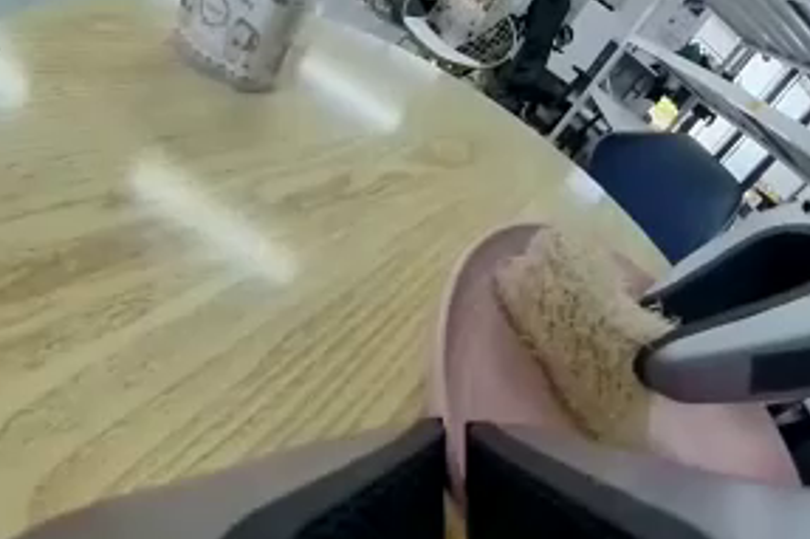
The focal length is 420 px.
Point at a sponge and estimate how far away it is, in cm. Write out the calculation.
Pixel: (568, 306)
Endpoints: (549, 373), (634, 299)
Size in pixels = √((634 - 549)² + (373 - 299)²) = 113 px
Actual size ≈ 4.6 cm
Distance from the camera = focal length · actual size / size in pixels = 420 · 4.6 / 113 = 17.1 cm
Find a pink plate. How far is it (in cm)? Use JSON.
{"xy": [486, 376], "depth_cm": 15.4}
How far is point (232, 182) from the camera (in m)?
0.177
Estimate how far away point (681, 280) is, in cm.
18.3
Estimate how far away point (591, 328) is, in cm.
16.0
